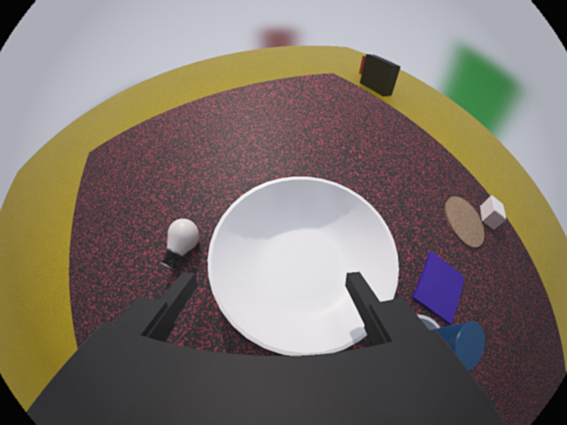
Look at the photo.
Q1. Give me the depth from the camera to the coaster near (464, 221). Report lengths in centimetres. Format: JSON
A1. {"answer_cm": 21.7}

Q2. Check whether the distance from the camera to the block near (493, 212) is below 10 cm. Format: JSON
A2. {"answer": false}

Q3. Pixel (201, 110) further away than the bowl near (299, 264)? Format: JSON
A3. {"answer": true}

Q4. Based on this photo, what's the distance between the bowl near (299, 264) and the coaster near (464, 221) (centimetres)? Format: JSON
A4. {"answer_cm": 25.8}

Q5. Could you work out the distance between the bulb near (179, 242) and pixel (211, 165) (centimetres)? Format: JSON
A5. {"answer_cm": 13.2}

